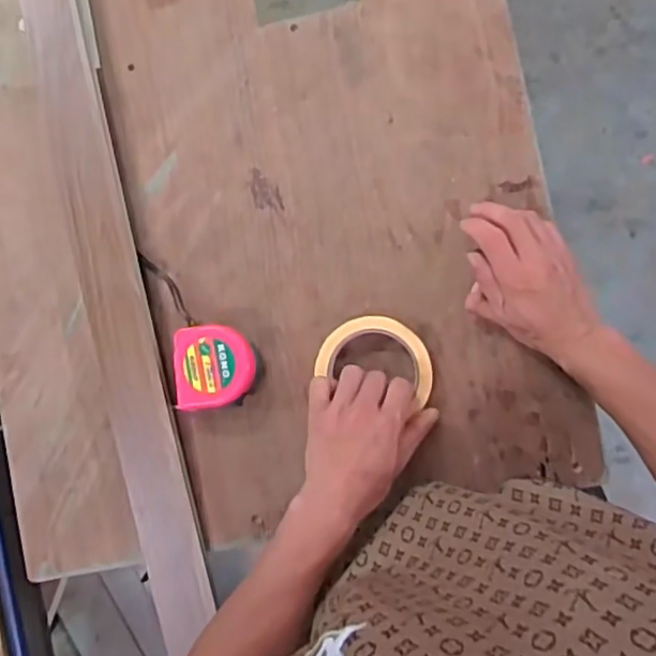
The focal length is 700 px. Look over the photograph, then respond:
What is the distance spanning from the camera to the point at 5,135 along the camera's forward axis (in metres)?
0.67

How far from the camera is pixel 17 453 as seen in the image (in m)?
0.67

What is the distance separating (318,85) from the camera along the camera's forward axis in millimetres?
650

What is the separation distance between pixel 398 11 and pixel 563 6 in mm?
1006

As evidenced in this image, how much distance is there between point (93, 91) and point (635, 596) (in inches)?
23.48

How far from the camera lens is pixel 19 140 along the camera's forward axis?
66.6cm

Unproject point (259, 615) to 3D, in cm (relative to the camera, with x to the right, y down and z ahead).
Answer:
(-5.3, 22.4, 54.8)

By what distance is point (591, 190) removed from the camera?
1.50m

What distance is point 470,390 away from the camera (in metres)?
0.63

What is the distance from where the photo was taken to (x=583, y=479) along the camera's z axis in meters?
0.62

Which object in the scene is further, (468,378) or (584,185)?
(584,185)

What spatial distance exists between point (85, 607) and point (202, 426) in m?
1.06

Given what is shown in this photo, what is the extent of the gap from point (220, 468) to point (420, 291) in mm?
248

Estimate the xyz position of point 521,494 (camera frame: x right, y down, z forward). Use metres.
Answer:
(0.154, 0.133, 0.559)

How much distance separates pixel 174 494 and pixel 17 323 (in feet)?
0.75

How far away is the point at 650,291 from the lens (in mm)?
1485

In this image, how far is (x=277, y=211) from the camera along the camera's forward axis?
660mm

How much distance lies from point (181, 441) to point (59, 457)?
12.2 cm

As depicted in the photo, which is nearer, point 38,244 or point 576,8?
point 38,244

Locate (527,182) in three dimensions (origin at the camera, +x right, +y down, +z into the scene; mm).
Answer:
(180, -131, 632)

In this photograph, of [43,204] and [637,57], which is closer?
[43,204]
